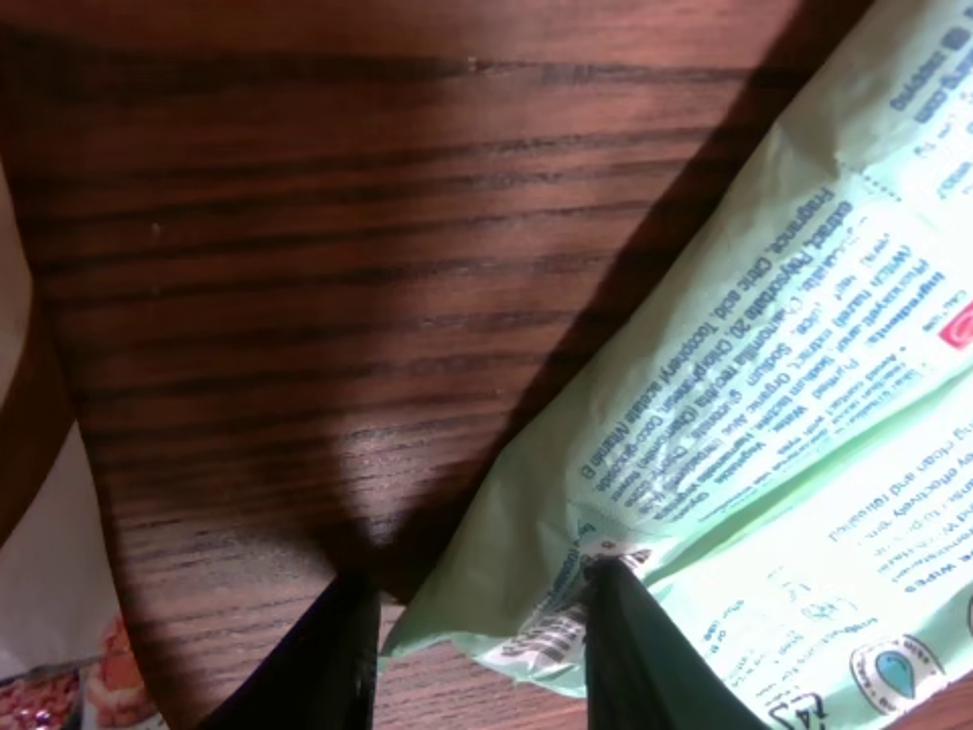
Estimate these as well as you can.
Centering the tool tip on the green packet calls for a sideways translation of 4.9 cm right.
